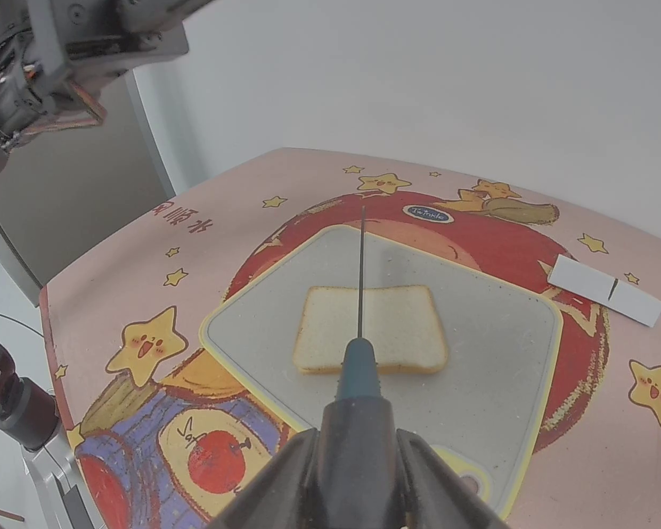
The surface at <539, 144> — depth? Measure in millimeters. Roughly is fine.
Around 307 mm.

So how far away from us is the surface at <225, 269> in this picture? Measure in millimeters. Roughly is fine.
281 mm from the camera.

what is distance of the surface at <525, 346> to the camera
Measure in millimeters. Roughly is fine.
162 mm.

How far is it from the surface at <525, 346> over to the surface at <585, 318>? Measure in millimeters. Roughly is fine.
roughly 76 mm

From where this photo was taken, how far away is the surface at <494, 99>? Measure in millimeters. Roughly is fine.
316 mm or so.

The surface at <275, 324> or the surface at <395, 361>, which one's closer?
The surface at <395, 361> is closest.

